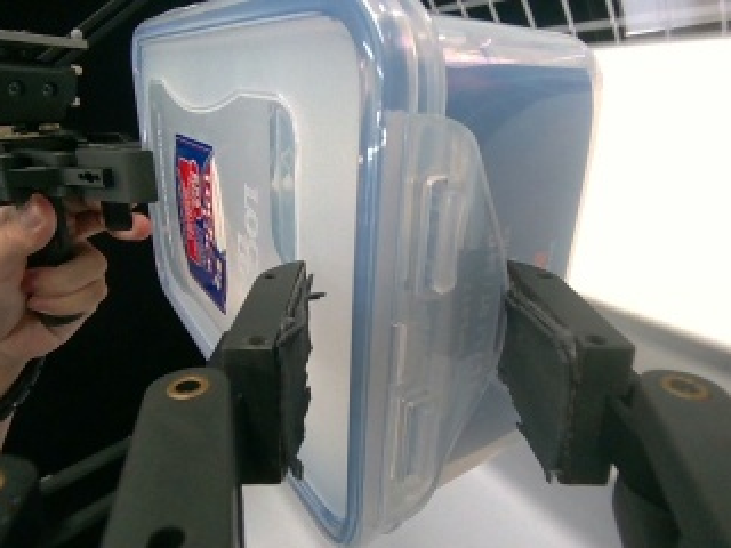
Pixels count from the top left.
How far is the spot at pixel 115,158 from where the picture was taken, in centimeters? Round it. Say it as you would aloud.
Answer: Twenty-two centimetres
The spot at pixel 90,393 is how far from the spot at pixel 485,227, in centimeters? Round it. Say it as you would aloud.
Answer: One hundred thirty-eight centimetres
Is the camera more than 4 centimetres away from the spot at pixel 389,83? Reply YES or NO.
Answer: YES
